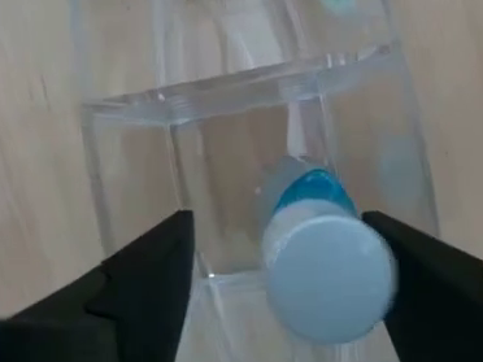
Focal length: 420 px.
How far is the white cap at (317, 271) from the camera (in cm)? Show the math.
True span ≈ 2.3 cm
Edges: (268, 271), (395, 271)
Span in the image = 395 - 268 = 127 px
Depth = focal length · true span / span in the image = 420 · 2.3 / 127 = 7.6 cm
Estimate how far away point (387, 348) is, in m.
0.173
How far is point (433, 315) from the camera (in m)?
0.075
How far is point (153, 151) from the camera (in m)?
0.168
